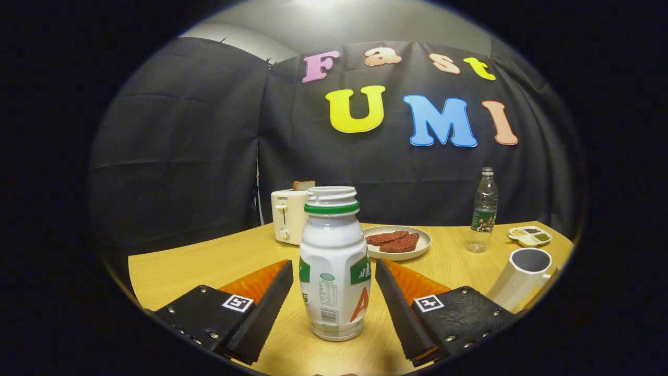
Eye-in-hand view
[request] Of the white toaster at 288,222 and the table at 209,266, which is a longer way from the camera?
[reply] The white toaster.
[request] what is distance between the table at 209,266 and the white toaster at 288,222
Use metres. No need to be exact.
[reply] Roughly 0.22 m.
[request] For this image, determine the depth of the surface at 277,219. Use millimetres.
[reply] Roughly 391 mm.
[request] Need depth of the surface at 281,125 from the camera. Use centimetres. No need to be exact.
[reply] Roughly 79 cm.
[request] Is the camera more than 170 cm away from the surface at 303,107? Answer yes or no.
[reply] No.
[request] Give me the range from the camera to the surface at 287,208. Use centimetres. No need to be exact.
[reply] Roughly 38 cm.
